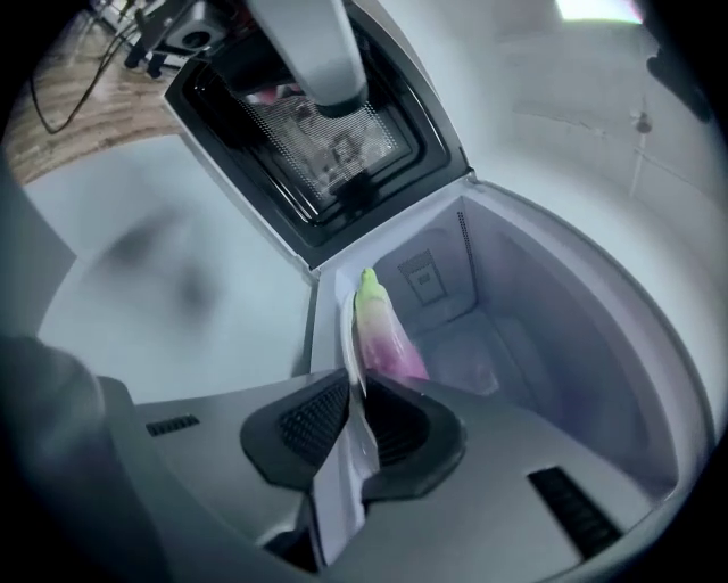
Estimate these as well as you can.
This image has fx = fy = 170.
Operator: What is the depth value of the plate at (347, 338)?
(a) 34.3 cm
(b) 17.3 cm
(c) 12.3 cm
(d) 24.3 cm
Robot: (c) 12.3 cm
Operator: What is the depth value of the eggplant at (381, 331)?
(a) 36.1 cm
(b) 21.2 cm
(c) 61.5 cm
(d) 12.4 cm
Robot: (d) 12.4 cm
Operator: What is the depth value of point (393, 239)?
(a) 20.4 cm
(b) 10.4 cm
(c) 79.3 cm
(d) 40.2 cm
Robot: (a) 20.4 cm
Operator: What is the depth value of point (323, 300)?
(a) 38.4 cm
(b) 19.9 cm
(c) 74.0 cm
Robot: (b) 19.9 cm
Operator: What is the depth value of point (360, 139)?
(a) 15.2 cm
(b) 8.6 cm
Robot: (a) 15.2 cm
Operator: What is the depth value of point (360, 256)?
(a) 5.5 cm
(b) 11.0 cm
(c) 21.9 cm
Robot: (c) 21.9 cm
